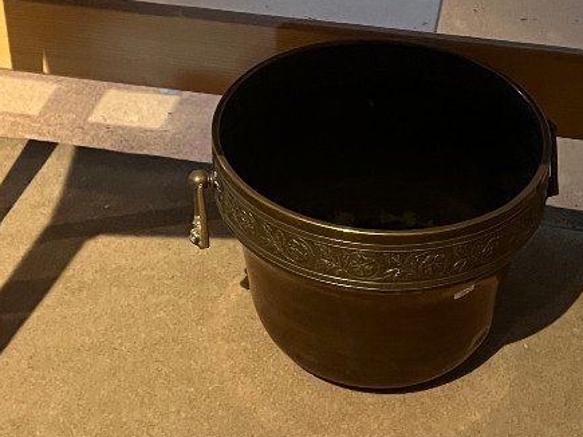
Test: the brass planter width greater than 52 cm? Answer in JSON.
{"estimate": false}
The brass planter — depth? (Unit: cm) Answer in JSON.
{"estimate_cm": 129}
